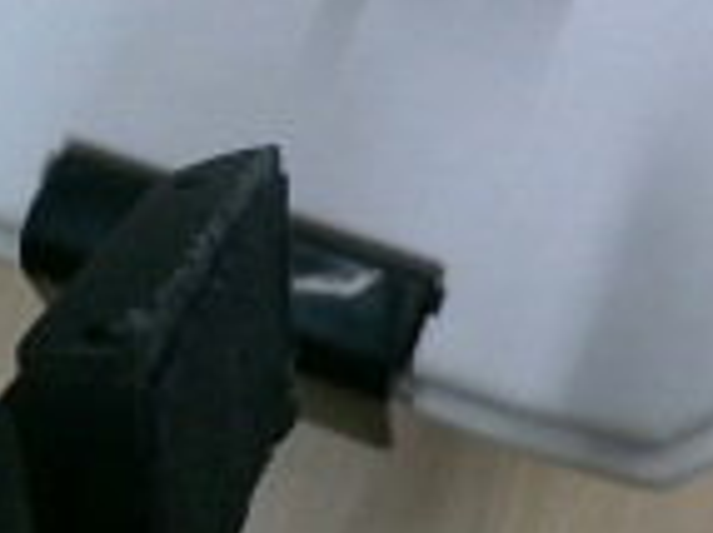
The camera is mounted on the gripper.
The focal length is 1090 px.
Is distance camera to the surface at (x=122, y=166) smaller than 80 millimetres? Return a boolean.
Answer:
false
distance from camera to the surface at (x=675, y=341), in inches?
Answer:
I'd estimate 6.5 inches.
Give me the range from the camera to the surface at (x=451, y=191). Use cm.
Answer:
I'd estimate 17.6 centimetres.
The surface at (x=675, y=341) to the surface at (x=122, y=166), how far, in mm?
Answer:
Approximately 96 millimetres.
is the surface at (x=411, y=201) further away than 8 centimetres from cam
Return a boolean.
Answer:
true
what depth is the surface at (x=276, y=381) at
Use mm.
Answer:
Maybe 99 millimetres.
